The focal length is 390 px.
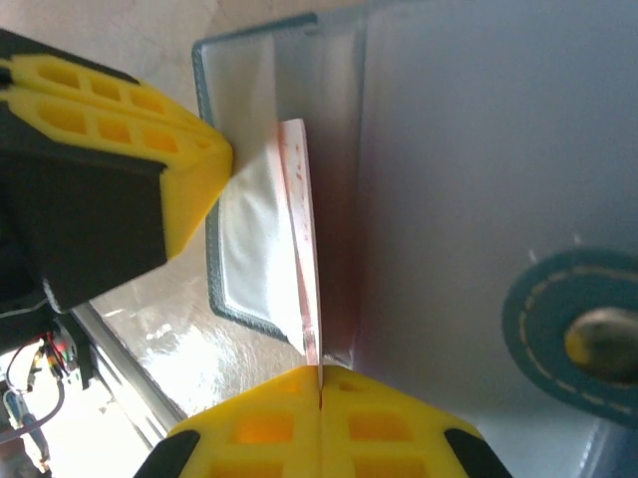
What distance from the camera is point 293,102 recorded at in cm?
11.6

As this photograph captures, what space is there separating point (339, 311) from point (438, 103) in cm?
6.7

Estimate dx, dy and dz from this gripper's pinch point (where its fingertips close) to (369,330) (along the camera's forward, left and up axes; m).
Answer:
(0.026, -0.015, 0.008)

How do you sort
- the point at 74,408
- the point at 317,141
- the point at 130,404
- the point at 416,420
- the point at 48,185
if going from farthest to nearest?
the point at 74,408
the point at 130,404
the point at 317,141
the point at 48,185
the point at 416,420

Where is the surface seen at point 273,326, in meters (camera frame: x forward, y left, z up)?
(0.151, 0.016, -0.033)

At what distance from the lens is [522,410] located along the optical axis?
0.092 meters

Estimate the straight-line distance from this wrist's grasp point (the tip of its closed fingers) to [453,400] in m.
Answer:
0.040

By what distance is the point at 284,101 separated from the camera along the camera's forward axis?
0.119m

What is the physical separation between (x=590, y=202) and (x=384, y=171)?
0.150 ft

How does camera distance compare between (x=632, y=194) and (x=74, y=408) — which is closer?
(x=632, y=194)

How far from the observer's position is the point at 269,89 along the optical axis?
12.1 centimetres

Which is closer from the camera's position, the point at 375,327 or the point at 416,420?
the point at 416,420

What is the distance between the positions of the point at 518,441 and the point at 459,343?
0.027m

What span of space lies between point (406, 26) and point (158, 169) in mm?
69

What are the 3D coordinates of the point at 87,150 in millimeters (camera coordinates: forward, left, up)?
(91, 53, 21)

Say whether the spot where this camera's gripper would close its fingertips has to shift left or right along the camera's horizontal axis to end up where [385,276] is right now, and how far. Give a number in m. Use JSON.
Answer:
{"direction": "right", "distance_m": 0.018}

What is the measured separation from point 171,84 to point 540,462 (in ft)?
0.562

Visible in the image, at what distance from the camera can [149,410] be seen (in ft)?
0.925

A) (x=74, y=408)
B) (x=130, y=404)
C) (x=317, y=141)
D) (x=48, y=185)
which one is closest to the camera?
(x=48, y=185)

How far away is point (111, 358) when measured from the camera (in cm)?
31.0

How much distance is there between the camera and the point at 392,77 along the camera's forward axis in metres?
0.094

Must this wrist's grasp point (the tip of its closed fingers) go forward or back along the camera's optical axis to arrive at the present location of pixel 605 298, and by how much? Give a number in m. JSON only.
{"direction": "back", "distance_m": 0.017}

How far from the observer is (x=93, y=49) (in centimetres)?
19.2

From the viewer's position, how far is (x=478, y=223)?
3.52 inches

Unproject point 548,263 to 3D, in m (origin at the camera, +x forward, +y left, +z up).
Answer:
(0.081, -0.049, -0.005)

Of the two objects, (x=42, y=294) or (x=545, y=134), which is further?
(x=42, y=294)

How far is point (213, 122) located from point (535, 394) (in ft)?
0.426
